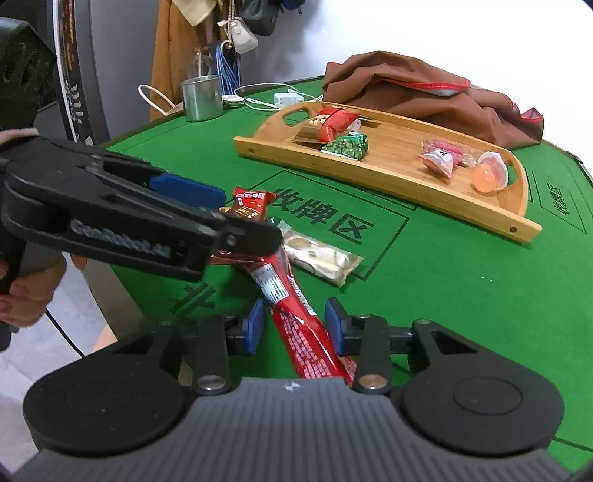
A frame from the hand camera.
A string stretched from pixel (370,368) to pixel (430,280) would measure 0.15 m.
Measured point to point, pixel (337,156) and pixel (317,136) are 0.05 m apart.
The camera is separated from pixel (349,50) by 0.85 m.
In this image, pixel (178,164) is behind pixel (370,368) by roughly 0.29 m.
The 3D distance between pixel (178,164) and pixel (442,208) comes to 0.34 m.
